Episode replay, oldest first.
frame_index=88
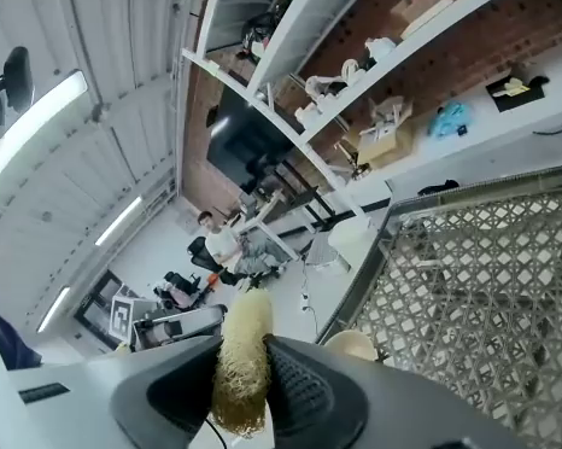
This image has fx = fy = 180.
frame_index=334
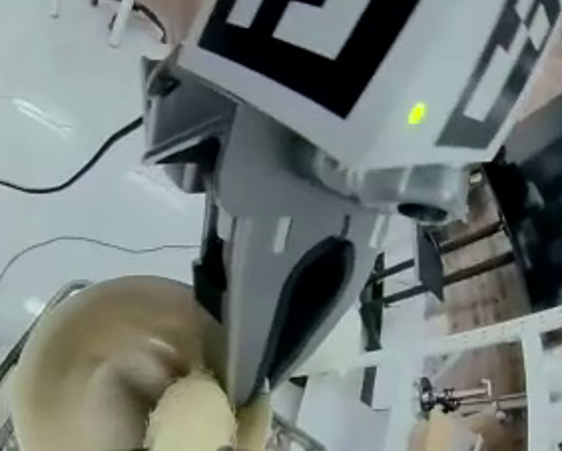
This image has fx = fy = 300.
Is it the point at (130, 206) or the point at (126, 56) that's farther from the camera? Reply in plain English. The point at (126, 56) is further away.
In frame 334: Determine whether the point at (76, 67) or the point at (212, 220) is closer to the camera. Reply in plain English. The point at (212, 220), by the look of it.
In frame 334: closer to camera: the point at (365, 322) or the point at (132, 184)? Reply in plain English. The point at (132, 184) is nearer the lens.
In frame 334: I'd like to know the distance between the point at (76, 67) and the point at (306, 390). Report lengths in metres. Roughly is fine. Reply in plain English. 1.9m or so.
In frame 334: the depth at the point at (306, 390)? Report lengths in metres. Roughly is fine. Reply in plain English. Close to 1.1m.
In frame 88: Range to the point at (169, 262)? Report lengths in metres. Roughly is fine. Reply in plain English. 3.5m from the camera.
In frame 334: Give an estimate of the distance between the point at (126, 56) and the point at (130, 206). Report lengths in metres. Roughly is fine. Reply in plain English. It's about 1.0m.
